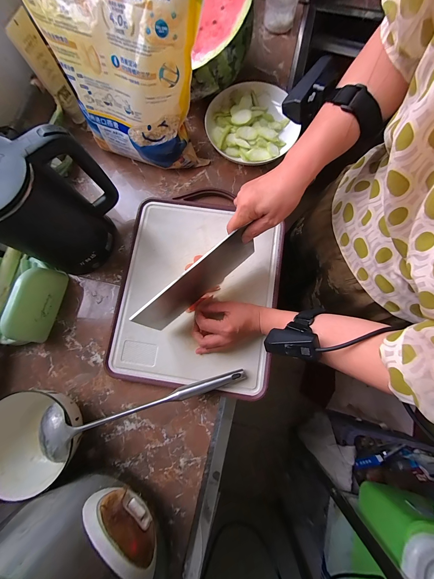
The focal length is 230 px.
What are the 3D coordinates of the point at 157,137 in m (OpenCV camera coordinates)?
(-0.110, -0.282, 0.433)

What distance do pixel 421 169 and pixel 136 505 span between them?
53.5 centimetres

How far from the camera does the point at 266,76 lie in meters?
0.562

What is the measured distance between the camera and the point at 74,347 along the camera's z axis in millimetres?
451

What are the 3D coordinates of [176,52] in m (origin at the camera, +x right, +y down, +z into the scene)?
(-0.056, -0.332, 0.326)

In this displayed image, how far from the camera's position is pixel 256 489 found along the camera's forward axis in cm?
114.9

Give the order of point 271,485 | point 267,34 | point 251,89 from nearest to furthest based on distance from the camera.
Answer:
point 251,89 < point 267,34 < point 271,485

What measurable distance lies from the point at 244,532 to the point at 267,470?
0.501m

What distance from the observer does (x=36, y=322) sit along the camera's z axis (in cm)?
42.5

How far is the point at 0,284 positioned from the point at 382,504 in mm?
970

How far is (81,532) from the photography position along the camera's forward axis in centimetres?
29.2

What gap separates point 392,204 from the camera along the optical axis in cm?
23.4

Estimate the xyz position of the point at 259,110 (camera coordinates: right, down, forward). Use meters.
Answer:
(0.095, -0.397, 0.516)

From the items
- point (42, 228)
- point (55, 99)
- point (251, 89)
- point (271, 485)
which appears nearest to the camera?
point (42, 228)

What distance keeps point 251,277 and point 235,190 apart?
0.651ft

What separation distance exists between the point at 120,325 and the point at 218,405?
0.772 ft

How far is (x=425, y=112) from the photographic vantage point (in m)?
0.172

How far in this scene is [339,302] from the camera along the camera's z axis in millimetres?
384

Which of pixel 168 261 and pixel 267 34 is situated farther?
pixel 267 34

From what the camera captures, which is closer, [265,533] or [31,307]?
[31,307]

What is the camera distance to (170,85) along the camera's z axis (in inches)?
14.24

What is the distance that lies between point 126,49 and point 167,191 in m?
0.221

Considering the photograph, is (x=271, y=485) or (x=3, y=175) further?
(x=271, y=485)
